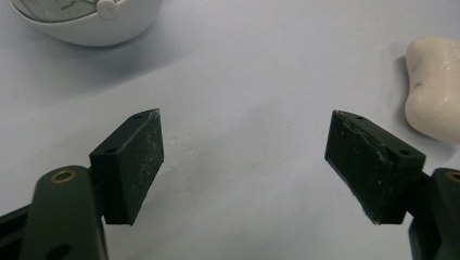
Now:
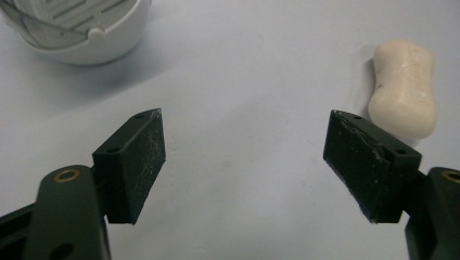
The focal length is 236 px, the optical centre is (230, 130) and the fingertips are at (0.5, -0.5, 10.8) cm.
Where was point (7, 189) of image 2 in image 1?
out of view
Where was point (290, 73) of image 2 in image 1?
[316, 68]
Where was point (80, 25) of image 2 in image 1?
out of view
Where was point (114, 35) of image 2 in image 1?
[127, 9]
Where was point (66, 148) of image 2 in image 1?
[65, 145]
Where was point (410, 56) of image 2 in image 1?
[452, 53]
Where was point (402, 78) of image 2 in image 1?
[445, 76]
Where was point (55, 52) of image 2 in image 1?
[54, 25]
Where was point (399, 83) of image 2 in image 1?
[443, 81]
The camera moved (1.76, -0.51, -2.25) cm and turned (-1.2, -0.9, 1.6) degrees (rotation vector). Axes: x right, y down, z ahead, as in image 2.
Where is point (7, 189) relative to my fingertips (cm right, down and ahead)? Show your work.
Match in image 1: out of view, so can't triangulate
Estimated depth ~ 13.5 cm
Right of the camera = (x - centre x) * depth / focal length = (7 - 230) * 13.5 / 236 = -12.8 cm
Down from the camera = (y - centre y) * depth / focal length = (189 - 130) * 13.5 / 236 = 3.4 cm
From the fingertips = (right, down, depth) - fingertips = (-12.8, 3.4, 13.5) - (0.5, -0.5, 10.8) = (-13.3, 3.9, 2.7) cm
Would the fingertips close on that exact spot? no
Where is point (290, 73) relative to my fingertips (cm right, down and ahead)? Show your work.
Match in image 1: (316, 68)
Lens distortion: small
Without the rotation = (316, 68) rotated by (1.2, 0.9, -1.6) degrees = (319, 60)
Disparity in x = 319 - 290 = 29 px
Pixels from centre = 319 - 230 = 89 px
Depth = (focal length * move right - pixels from centre * move ahead) / disparity = (236 * 1.76 - 89 * (-2.25)) / 29 = (415.36 - (-200.25)) / 29 = 615.61 / 29 = 21.2 cm
Right of the camera = (x - centre x) * depth / focal length = (290 - 230) * 21.2 / 236 = 5.4 cm
Down from the camera = (y - centre y) * depth / focal length = (73 - 130) * 21.2 / 236 = -5.1 cm
From the fingertips = (right, down, depth) - fingertips = (5.4, -5.1, 21.2) - (0.5, -0.5, 10.8) = (4.9, -4.6, 10.4) cm
Would the fingertips close on that exact spot? no
